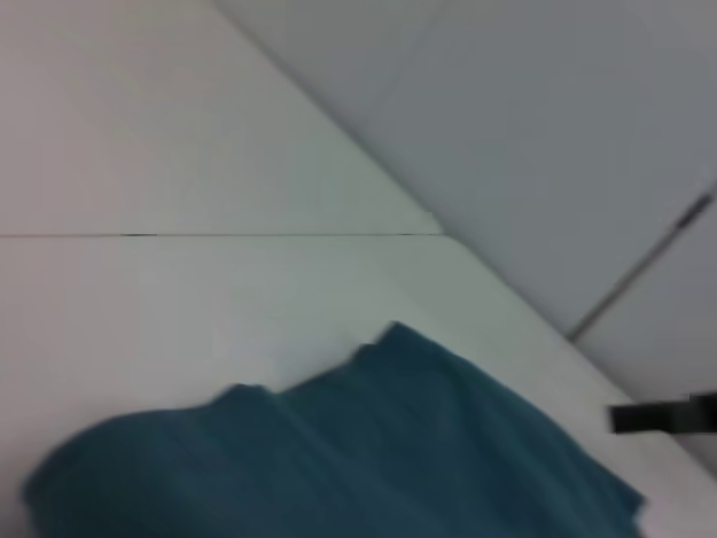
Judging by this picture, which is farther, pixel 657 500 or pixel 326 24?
pixel 326 24

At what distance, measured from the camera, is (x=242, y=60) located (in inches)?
35.62

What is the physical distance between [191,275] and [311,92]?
1.884 ft

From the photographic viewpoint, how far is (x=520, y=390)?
1.961 feet

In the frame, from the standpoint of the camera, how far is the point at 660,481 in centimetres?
62.0

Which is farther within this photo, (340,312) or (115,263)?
(340,312)

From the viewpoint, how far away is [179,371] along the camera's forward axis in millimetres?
367

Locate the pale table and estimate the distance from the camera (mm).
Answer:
(165,314), 397 mm

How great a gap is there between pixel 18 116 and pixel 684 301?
63.6 centimetres

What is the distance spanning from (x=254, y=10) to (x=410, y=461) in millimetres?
792

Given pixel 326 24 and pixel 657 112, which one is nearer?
pixel 657 112

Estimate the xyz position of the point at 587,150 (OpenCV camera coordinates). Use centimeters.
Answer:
(25.1, -12.9, 77.3)

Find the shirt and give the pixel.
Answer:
[371,452]

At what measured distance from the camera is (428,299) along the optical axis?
64.0cm

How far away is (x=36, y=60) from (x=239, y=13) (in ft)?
1.68

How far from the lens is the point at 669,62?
0.73 meters

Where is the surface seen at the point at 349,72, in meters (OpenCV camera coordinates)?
(-0.012, -0.260, 0.928)

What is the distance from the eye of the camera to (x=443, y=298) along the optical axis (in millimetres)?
664

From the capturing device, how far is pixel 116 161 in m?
0.50
